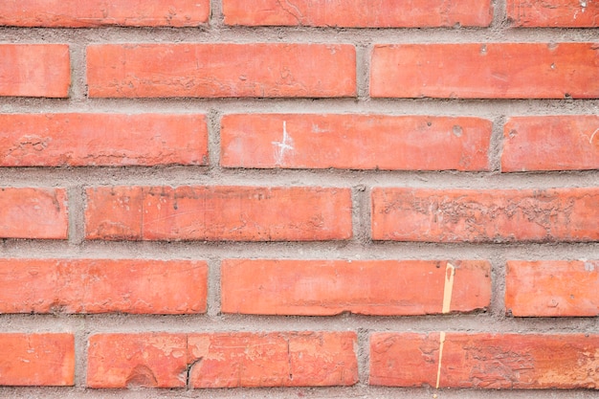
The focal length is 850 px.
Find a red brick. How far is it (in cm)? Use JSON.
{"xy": [356, 143], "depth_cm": 76.1}
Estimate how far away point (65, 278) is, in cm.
76.1
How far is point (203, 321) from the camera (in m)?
0.765
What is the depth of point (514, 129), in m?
0.761
